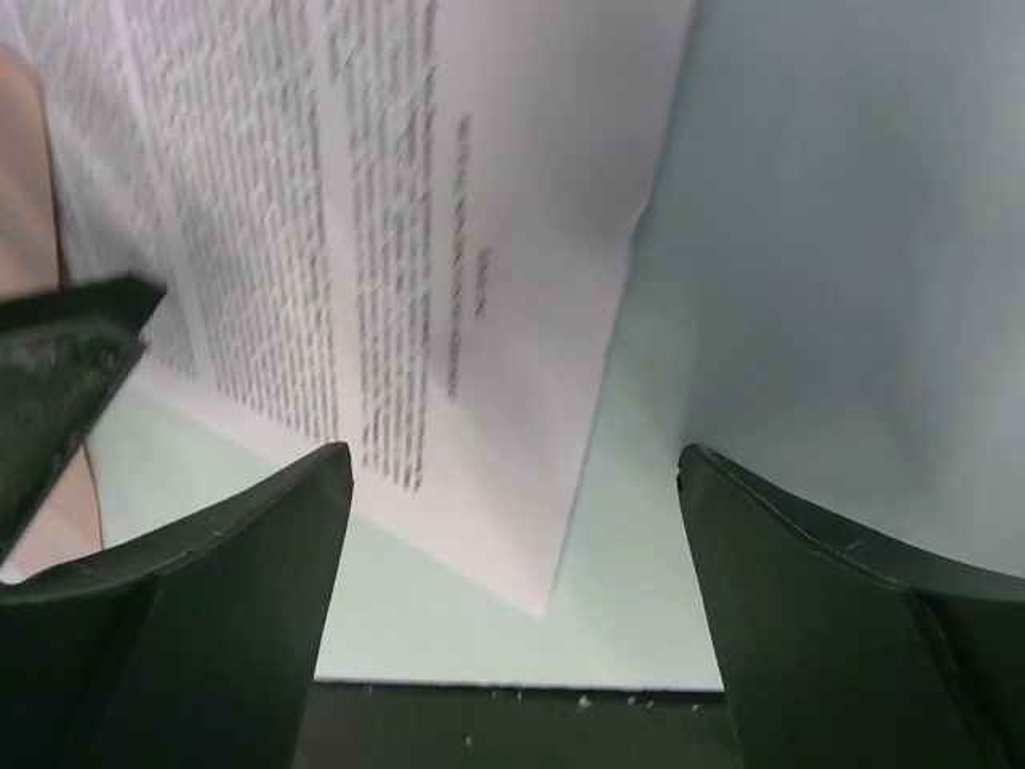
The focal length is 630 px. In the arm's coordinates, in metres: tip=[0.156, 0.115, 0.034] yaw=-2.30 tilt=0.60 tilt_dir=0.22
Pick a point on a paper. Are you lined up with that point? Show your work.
Paper: pixel (381, 199)
Going straight down, the gripper lands at: (550, 406)
Gap right in the image ≈ -0.046 m
Gap up in the image ≈ 0.049 m
Image right, in the arm's axes = (cos(yaw), sin(yaw)) = (cos(-2.30), sin(-2.30)) = (-0.666, -0.746)
Image up, in the arm's axes = (-sin(yaw), cos(yaw)) = (0.746, -0.666)
Move = gap right × image right + gap up × image up = -0.046 × (-0.666, -0.746) + 0.049 × (0.746, -0.666) = (0.067, 0.002) m
Goal = tip + move = (0.156, 0.115) + (0.067, 0.002) = (0.223, 0.117) m
Length of the move = √(0.067² + 0.002²) = 0.067 m
Lined up (within 0.02 m)? 0.067 ≥ 0.02, so no
